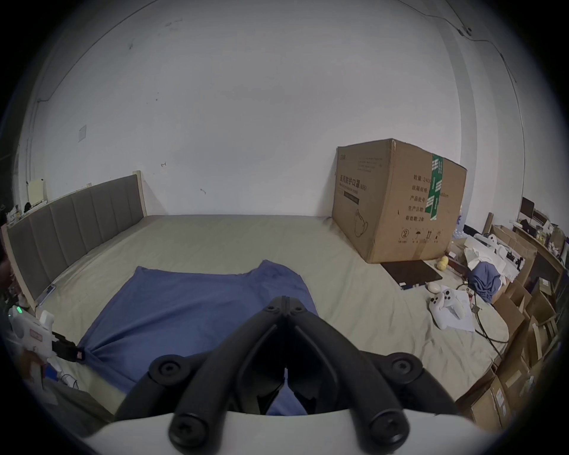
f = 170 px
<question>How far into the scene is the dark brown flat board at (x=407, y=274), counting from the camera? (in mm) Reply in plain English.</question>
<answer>Looking through the camera, the dark brown flat board at (x=407, y=274) is about 544 mm away.</answer>
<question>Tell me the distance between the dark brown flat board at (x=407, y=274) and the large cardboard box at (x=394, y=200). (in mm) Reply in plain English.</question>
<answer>The distance separating the dark brown flat board at (x=407, y=274) and the large cardboard box at (x=394, y=200) is roughly 300 mm.</answer>
